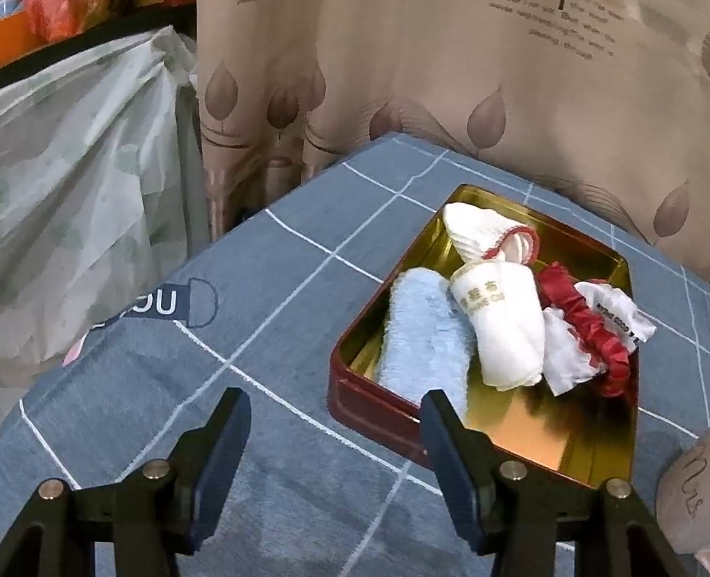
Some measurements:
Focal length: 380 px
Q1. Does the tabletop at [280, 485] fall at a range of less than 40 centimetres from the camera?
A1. yes

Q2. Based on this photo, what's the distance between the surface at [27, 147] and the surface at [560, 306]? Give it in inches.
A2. ~26.5 inches

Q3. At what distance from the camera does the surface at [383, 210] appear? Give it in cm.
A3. ~35.4 centimetres

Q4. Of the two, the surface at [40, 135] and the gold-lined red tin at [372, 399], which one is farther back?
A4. the surface at [40, 135]

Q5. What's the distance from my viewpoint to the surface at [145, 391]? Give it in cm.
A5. ~19.5 centimetres

